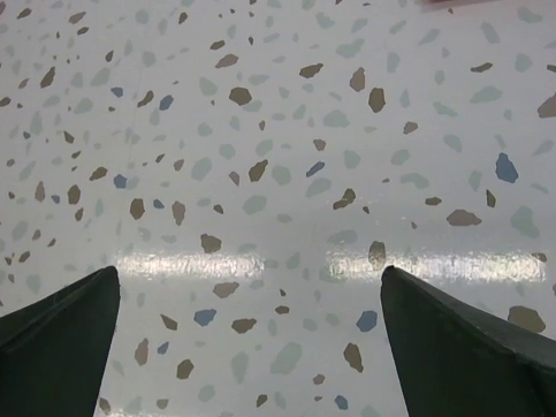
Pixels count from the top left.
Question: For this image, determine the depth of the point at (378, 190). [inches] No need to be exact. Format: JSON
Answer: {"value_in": 13}

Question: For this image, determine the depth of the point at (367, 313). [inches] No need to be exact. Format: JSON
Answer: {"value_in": 12}

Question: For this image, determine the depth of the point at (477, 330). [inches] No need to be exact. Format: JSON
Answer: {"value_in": 4}

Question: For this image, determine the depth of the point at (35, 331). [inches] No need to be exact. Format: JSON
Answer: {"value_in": 3}

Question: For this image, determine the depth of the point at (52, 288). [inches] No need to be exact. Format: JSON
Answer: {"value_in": 15}

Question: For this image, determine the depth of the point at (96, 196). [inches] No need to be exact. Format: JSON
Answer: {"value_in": 16}

